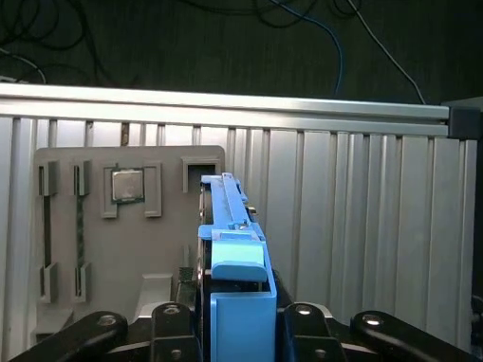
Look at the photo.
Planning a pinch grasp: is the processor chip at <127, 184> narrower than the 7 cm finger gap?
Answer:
yes
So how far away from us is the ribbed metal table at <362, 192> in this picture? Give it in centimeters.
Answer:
43.6 cm or so.
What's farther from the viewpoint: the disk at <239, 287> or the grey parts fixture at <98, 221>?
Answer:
I'd go with the grey parts fixture.
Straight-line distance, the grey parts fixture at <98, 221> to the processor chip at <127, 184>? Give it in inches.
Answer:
The distance is about 2.1 in.
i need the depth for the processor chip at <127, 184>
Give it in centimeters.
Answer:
I'd estimate 40.1 cm.
